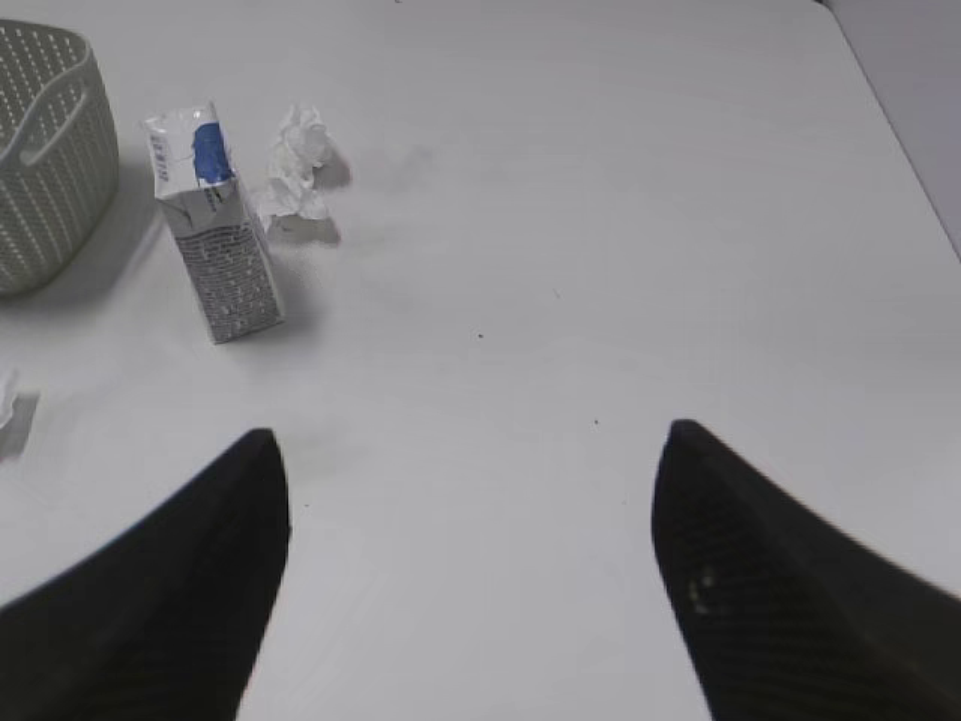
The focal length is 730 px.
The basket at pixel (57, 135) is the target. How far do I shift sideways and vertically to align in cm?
left: 20.6 cm; up: 0.9 cm
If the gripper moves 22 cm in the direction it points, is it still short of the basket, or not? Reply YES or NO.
YES
